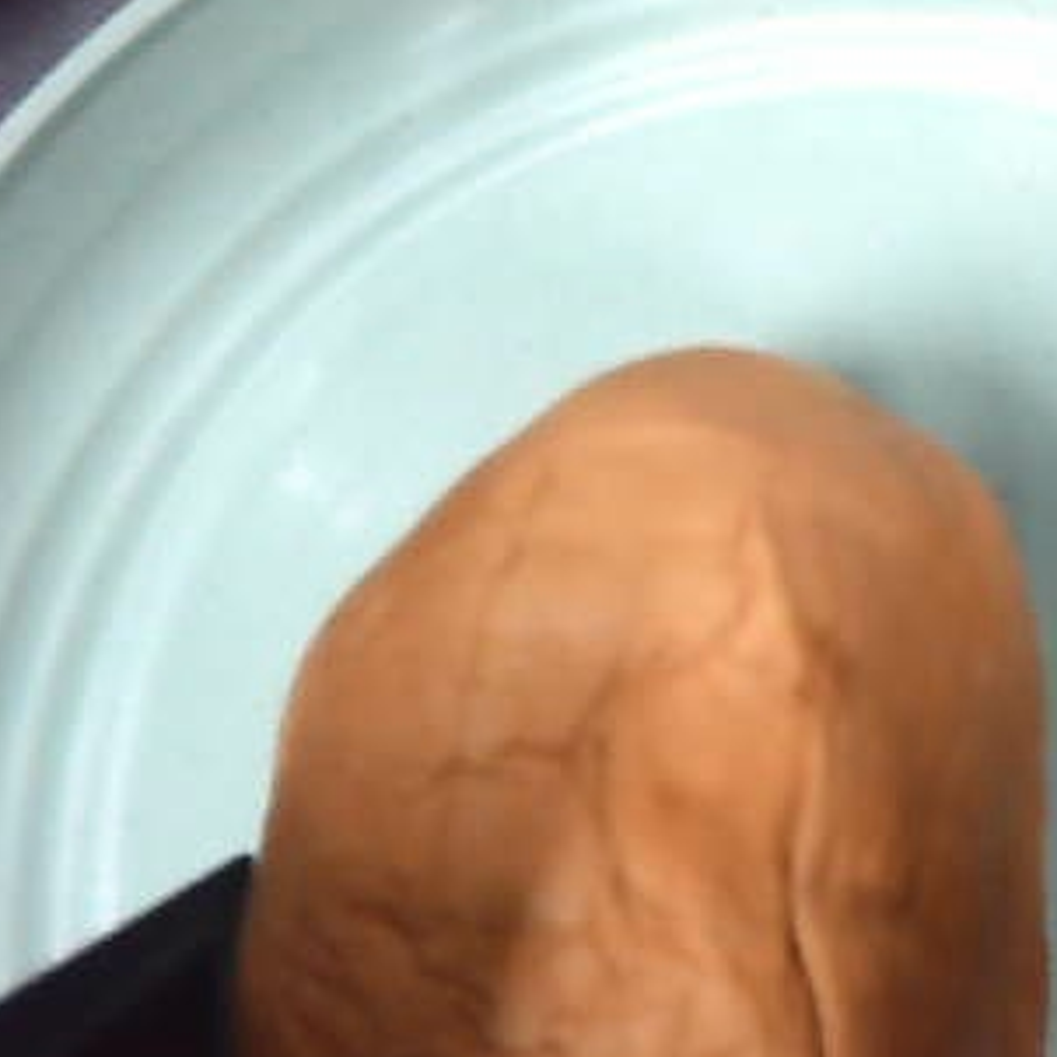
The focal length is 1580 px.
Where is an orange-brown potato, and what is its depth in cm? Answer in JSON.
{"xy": [642, 950], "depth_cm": 8.8}
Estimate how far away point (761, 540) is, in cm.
9.8
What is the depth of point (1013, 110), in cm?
14.8
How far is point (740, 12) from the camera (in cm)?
15.3
